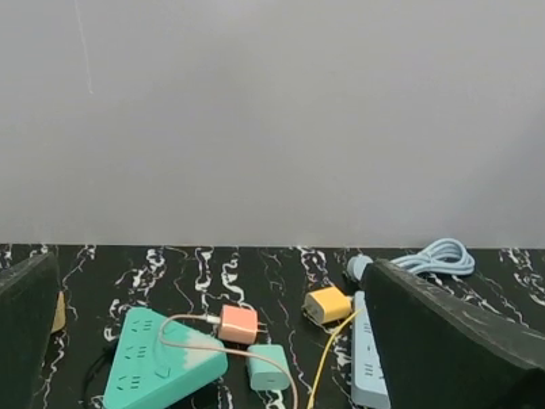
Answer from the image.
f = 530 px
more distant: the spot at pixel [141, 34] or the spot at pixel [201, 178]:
The spot at pixel [201, 178].
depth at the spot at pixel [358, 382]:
56.7 centimeters.
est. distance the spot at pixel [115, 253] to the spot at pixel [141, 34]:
31.2 centimeters.
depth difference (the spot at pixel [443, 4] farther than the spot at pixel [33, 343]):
57.4 centimeters.
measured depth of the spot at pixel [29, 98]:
64.2 centimeters.
